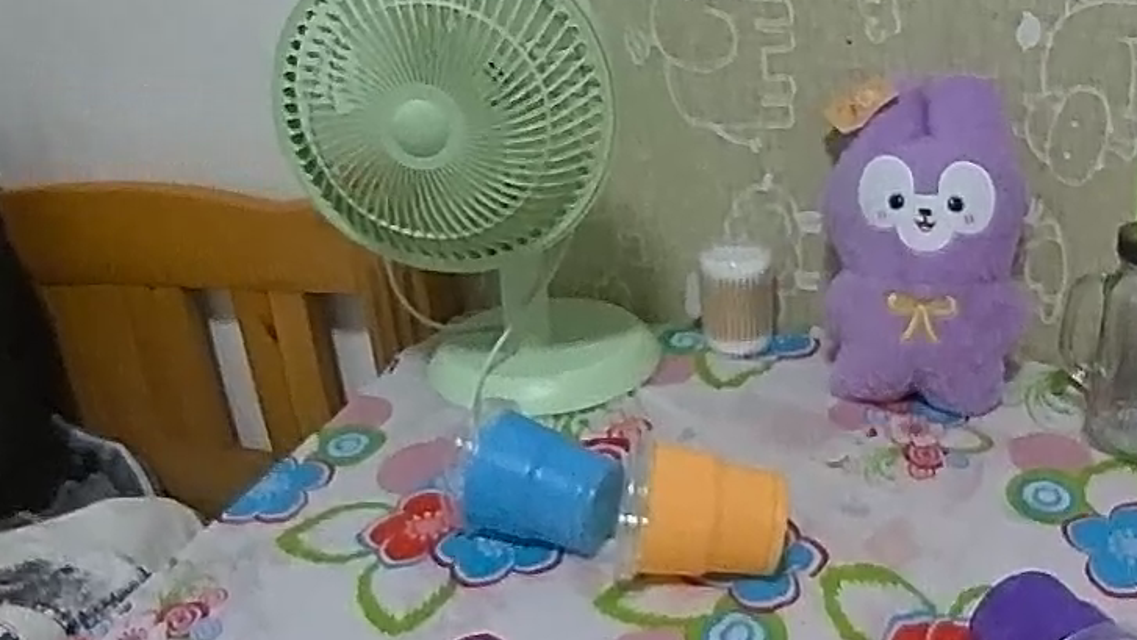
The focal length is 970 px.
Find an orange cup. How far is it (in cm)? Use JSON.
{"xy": [713, 517], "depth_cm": 46.2}
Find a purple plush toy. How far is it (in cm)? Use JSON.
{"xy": [921, 205], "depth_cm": 59.2}
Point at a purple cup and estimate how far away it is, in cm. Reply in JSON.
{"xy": [1036, 629], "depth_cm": 34.7}
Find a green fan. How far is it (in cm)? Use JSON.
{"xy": [444, 86], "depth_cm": 52.9}
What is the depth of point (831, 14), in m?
0.630
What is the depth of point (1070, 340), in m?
0.670
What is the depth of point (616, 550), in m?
0.517
